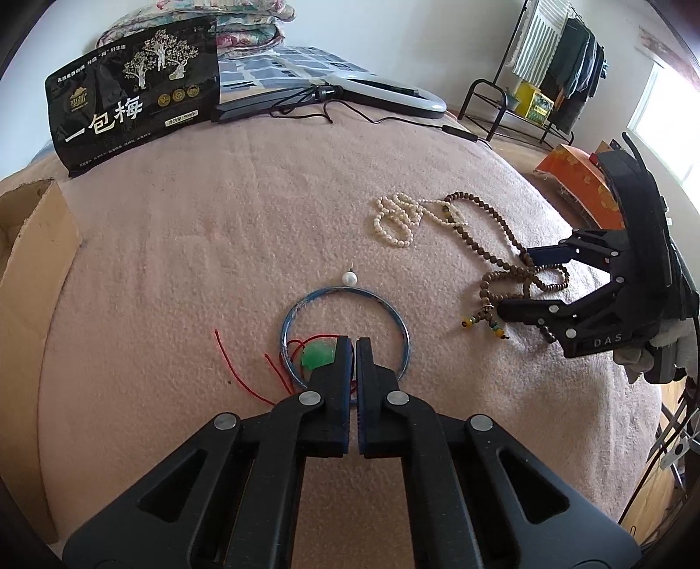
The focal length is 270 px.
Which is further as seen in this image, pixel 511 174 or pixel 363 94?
pixel 363 94

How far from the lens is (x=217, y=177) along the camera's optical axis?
208 mm

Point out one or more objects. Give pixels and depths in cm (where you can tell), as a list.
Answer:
- green pendant (317, 355): 13.4 cm
- black bag (131, 96)
- blue bangle (405, 337)
- cardboard box (31, 272)

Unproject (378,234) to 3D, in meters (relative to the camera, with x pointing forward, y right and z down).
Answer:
(0.198, 0.020, -0.030)

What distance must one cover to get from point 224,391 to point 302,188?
0.166 metres

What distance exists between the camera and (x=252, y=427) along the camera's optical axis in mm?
69

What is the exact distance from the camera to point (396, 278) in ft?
0.579

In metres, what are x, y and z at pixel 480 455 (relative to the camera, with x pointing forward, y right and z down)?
(0.052, 0.033, 0.046)

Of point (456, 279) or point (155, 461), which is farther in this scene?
point (456, 279)

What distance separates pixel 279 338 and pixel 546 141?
341.6 cm

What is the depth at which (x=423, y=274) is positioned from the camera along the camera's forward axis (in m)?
0.183

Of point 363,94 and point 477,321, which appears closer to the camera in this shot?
point 477,321

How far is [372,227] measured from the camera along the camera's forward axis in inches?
7.93

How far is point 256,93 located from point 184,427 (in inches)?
18.17

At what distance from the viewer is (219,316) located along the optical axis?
13.7cm

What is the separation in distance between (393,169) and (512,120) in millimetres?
2496

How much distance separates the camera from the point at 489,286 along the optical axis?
19.0cm

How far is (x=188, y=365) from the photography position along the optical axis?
11.6cm
